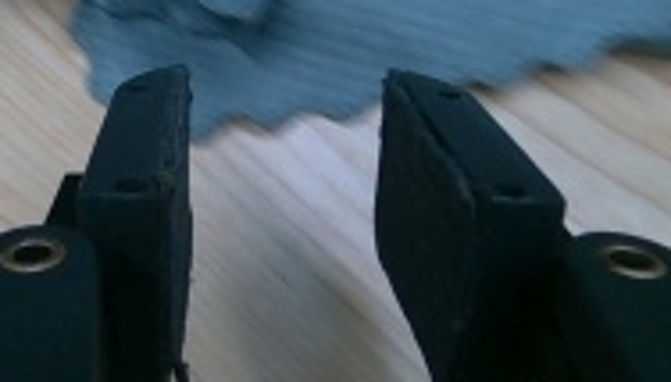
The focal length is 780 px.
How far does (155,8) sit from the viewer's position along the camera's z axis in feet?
0.464

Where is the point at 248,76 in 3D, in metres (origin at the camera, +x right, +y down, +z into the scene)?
(-0.016, -0.021, 0.140)

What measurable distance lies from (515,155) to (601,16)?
0.261 feet

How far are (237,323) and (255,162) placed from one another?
2.8cm

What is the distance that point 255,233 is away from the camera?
12.8 centimetres

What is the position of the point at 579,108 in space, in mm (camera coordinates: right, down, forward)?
(42, -15, 143)

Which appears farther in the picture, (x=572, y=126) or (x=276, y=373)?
(x=572, y=126)

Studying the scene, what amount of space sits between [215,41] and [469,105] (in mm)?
68

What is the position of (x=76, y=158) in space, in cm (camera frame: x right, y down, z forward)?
(-4.5, -0.6, 13.1)

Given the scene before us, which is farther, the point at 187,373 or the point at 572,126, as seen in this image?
the point at 572,126

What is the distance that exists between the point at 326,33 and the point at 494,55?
0.097 ft

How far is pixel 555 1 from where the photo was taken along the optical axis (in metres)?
0.149

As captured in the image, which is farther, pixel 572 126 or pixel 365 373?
pixel 572 126

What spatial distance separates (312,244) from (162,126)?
0.053 m

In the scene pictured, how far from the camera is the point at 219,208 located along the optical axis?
13.0cm

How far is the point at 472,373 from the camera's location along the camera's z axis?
0.260 feet

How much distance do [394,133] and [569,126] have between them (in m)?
0.061

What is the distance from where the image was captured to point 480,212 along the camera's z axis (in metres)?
0.073

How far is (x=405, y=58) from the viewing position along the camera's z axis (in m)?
0.133

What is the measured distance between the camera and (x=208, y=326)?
0.399 feet

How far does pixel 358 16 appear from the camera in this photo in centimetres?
13.0
